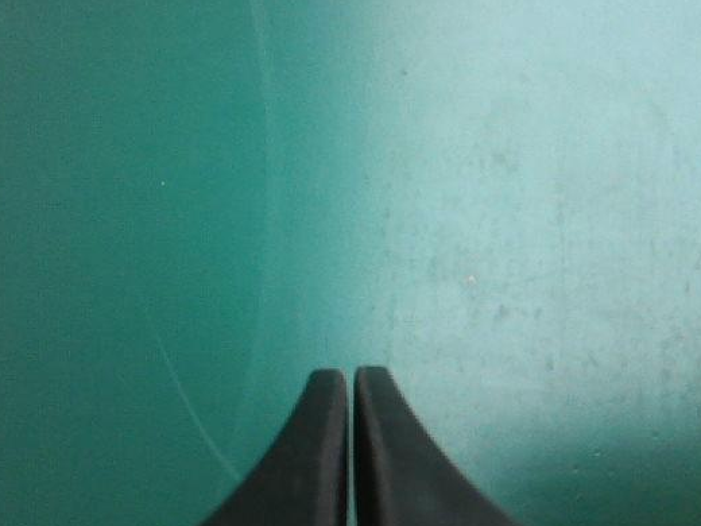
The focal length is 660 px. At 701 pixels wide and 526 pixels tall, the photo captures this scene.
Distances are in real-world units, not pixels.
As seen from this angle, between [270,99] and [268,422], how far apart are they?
16.9 centimetres

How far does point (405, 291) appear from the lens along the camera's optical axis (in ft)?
1.105

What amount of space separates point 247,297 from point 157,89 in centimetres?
12.6

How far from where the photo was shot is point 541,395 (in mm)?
328

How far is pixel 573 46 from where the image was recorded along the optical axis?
36.7 cm

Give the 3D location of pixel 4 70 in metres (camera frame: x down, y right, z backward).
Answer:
(-0.105, -0.189, -0.363)

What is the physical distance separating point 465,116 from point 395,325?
119 mm

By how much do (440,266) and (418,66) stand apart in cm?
11.2

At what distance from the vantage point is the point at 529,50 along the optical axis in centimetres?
36.5

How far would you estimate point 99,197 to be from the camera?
0.346 metres

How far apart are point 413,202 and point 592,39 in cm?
13.8

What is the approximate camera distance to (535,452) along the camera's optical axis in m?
0.323

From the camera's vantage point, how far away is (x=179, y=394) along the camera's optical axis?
325 millimetres

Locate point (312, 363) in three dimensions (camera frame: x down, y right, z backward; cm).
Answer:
(4.9, -1.9, -32.9)

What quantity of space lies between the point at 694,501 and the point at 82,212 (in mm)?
329

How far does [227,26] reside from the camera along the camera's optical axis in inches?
14.51

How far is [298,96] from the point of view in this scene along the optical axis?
0.359m

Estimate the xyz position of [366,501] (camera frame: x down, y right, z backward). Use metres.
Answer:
(0.033, 0.002, -0.095)
